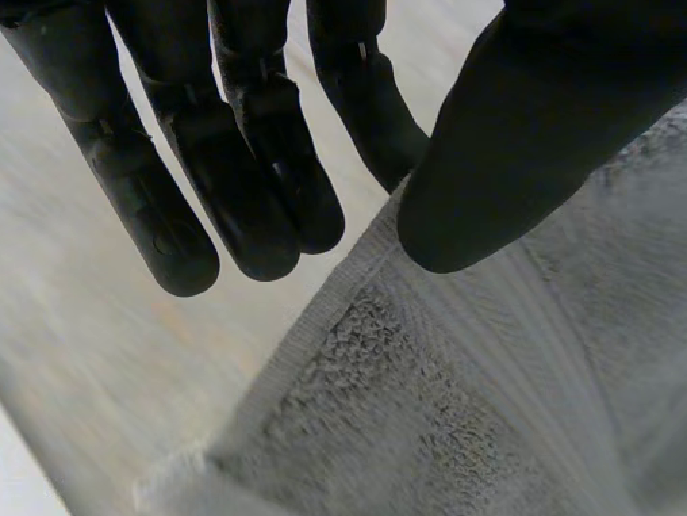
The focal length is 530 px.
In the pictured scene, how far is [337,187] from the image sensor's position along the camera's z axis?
666 mm

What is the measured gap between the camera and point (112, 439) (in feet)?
1.96

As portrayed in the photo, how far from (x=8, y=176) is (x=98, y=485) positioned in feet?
1.42

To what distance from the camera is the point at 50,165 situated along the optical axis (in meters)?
0.71

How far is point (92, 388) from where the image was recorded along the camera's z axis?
0.62 m

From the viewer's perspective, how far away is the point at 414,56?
2.321ft

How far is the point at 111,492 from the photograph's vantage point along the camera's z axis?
1.903 ft

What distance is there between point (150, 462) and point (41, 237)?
32.9cm

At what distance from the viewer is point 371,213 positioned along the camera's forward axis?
653mm

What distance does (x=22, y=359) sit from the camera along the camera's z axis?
2.087ft

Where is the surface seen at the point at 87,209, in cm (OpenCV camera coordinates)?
(-33.6, -6.4, 68.8)

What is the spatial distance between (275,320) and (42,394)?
11.78 inches

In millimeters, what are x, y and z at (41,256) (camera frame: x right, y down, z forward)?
(-393, -2, 675)

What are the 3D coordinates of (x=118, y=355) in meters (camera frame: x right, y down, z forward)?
(-0.272, 0.118, 0.626)

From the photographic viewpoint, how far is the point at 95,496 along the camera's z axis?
0.58 meters
